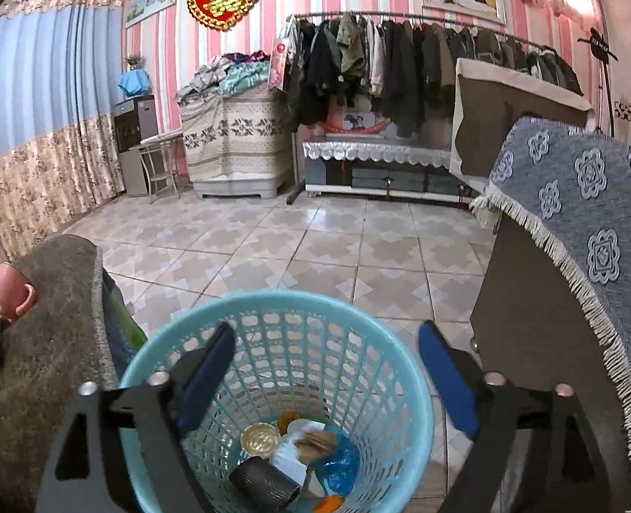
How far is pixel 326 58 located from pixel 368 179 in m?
0.877

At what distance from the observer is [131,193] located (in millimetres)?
2384

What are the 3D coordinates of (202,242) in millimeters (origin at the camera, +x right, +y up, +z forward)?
(-640, 78, 1451)

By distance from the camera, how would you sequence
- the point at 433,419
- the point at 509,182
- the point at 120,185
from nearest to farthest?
the point at 433,419 < the point at 509,182 < the point at 120,185

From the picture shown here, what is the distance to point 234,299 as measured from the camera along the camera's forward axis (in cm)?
26.8

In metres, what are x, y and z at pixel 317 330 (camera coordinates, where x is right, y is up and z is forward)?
(0.002, -0.077, 0.278)

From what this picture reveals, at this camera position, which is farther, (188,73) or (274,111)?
(188,73)

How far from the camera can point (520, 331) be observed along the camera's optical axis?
46.5cm

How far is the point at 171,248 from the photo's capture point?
1.407 meters

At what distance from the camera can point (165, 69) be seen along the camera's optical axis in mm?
1921

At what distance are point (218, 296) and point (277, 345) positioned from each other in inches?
32.83

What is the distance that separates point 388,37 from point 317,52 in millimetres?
449

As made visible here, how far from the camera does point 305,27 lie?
127.3 centimetres

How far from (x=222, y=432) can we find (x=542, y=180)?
67.7cm

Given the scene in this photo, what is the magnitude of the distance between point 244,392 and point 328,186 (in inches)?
67.48

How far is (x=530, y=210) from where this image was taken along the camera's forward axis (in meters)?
0.414

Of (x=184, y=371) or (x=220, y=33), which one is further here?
(x=220, y=33)

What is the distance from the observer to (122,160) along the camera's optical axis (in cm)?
219.4

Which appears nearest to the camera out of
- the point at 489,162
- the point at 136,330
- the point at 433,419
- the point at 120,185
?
the point at 433,419

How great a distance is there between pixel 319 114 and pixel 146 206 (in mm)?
1663

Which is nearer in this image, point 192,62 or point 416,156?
point 416,156

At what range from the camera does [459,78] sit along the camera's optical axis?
1.083 meters

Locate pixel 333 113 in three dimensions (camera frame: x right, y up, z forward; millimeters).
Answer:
(135, 1113, 1909)
